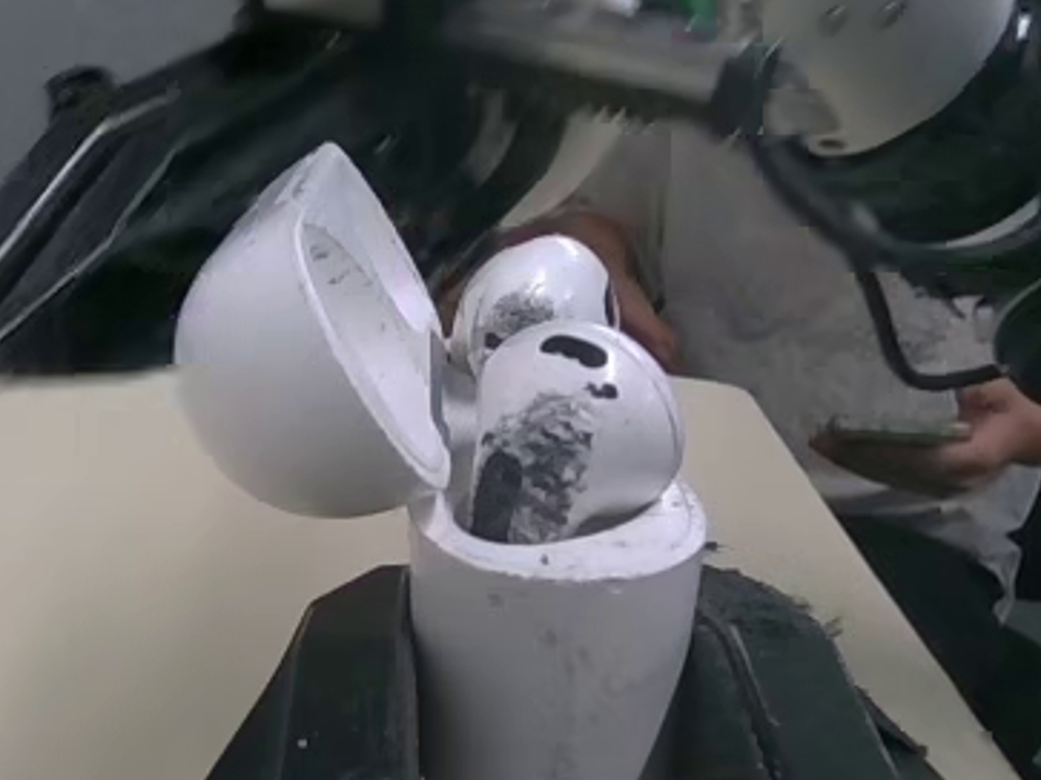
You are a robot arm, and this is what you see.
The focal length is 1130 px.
Going straight from the lid at 311,357 to the white earbud at 577,451 covers 2 cm.
The white earbud at 577,451 sits 7 cm from the camera.
The lid is at a depth of 7 cm.
